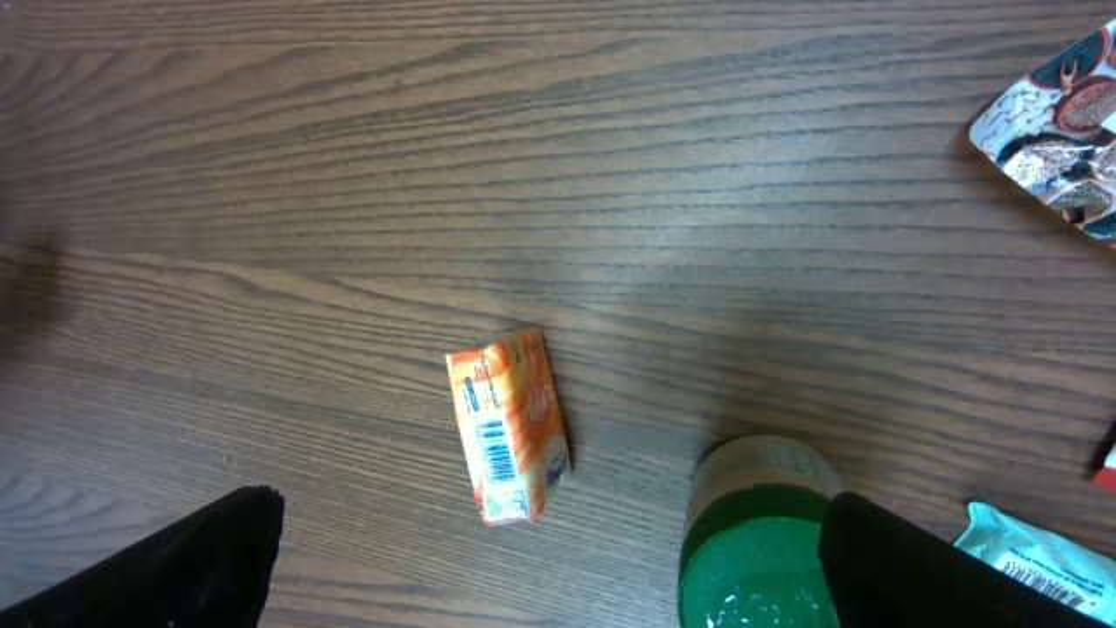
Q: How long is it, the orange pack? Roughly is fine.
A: 7 centimeters.
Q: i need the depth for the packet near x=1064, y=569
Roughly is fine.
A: 20 centimeters.
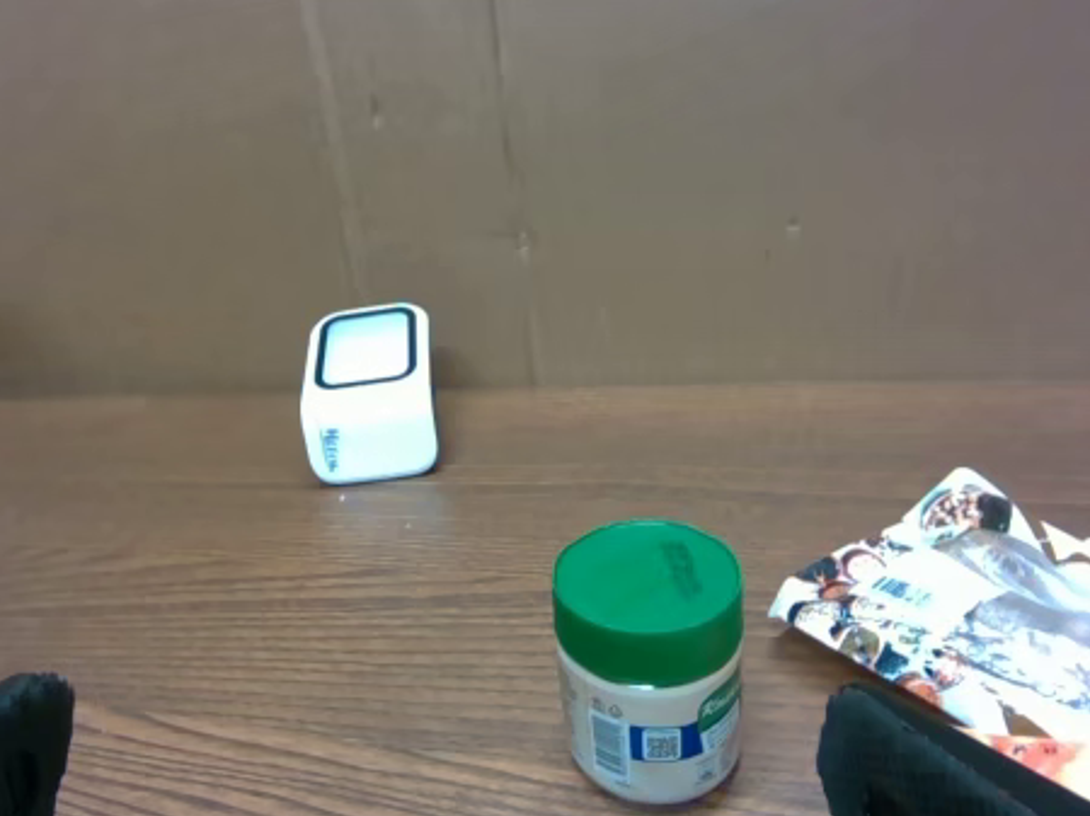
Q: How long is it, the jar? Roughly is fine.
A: 10 centimeters.
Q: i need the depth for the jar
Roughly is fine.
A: 27 centimeters.
